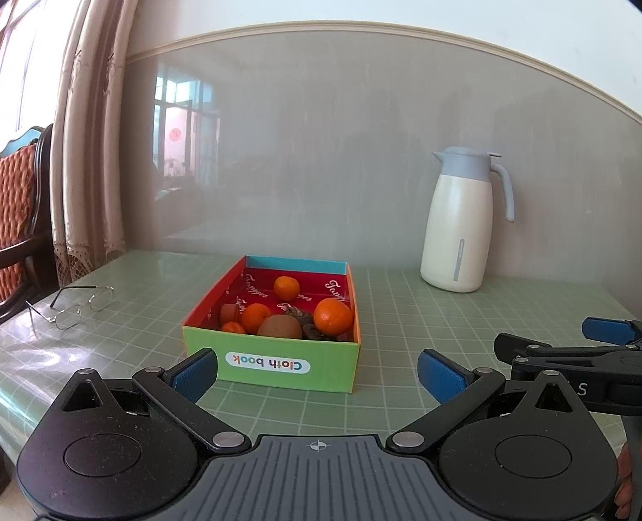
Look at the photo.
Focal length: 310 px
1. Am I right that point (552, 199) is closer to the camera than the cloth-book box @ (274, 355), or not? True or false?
false
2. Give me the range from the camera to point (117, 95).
roughly 55.4 cm
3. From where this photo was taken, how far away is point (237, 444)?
roughly 5.6 cm
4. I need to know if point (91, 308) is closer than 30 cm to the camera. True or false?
false
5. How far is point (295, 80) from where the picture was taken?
roughly 57.7 cm
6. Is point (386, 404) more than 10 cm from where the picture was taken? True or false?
true
